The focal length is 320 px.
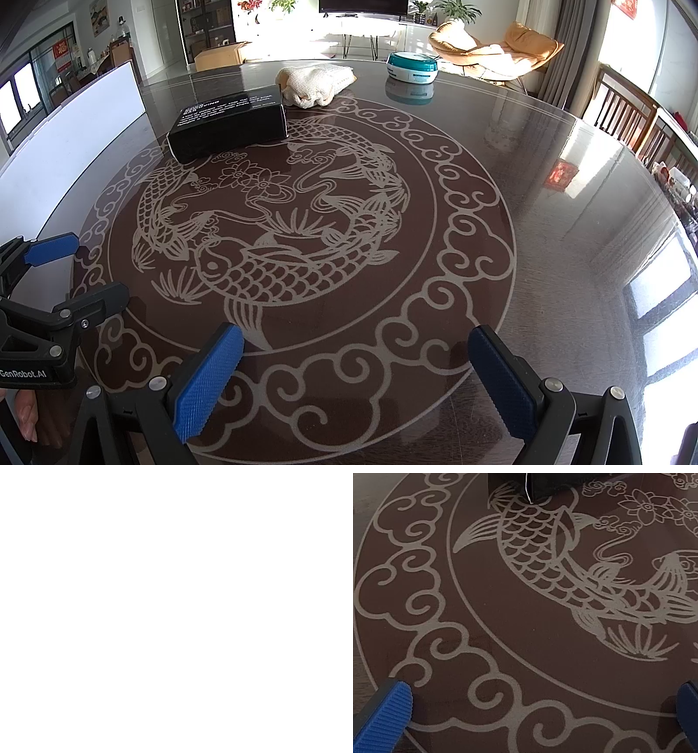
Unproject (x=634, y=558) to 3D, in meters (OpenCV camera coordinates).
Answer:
(0.055, -0.027, 0.151)

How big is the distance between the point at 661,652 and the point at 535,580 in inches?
2.56

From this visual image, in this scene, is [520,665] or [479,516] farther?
[479,516]

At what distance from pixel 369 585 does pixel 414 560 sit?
0.028 m

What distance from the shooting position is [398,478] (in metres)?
0.201

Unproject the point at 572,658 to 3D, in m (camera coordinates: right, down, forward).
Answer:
(0.018, 0.018, 0.124)

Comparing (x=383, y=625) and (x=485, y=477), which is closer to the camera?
(x=383, y=625)

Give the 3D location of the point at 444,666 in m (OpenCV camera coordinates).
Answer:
(-0.033, 0.022, 0.124)

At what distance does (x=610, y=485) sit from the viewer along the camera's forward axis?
18.4 cm

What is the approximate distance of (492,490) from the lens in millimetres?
185

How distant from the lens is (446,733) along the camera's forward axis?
0.110 metres

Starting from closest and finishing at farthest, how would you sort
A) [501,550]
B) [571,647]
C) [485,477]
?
1. [571,647]
2. [501,550]
3. [485,477]

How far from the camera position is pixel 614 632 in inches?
5.07

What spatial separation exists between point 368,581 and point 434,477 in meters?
0.093

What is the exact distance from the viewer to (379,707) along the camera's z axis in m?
0.091

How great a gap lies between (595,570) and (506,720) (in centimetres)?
8.1

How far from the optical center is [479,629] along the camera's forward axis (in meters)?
0.133

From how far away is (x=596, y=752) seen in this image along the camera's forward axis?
104 mm

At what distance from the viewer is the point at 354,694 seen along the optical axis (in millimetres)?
118

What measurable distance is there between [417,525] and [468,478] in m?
0.051

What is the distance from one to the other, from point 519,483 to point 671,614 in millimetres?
109

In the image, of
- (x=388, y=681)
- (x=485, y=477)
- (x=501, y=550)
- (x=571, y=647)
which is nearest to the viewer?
(x=388, y=681)

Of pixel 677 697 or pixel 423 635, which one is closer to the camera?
pixel 677 697
